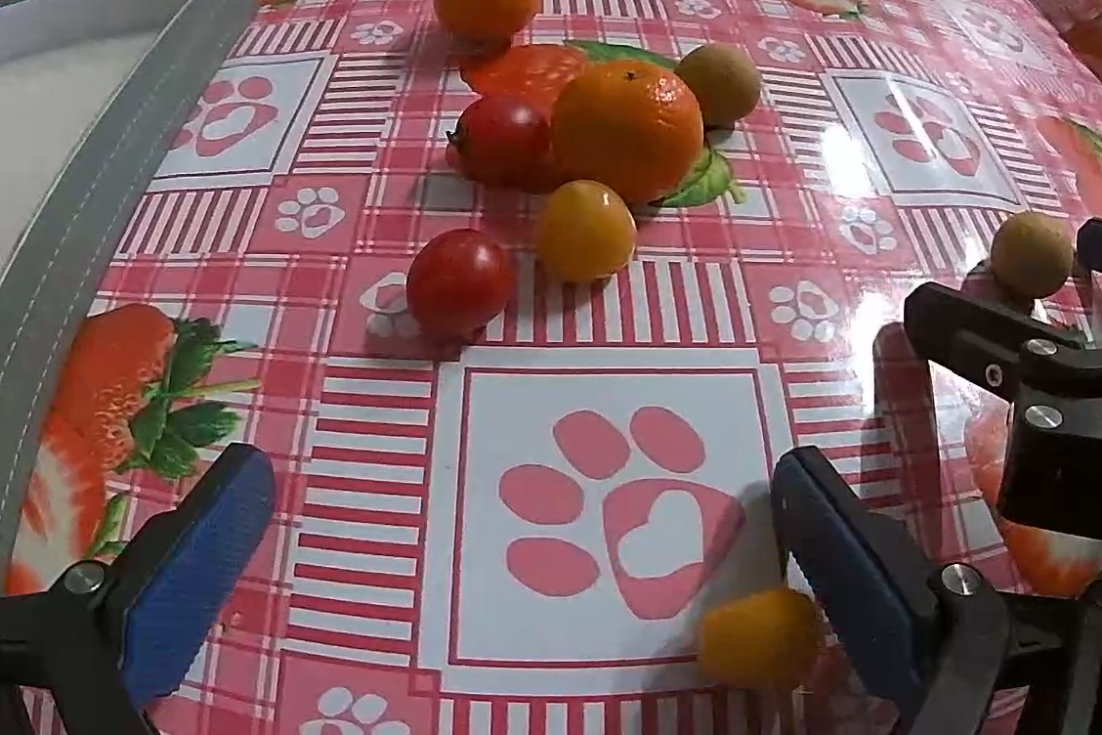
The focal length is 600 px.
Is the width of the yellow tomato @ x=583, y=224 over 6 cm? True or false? False
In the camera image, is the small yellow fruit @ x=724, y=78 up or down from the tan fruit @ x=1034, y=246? up
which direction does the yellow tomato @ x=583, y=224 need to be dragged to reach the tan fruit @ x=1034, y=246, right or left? right
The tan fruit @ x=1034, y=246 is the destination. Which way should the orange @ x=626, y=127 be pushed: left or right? right
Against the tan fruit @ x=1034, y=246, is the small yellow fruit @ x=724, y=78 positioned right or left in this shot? left
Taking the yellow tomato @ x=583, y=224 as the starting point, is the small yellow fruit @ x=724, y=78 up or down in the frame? up
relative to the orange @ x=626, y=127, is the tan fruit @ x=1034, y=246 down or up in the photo down
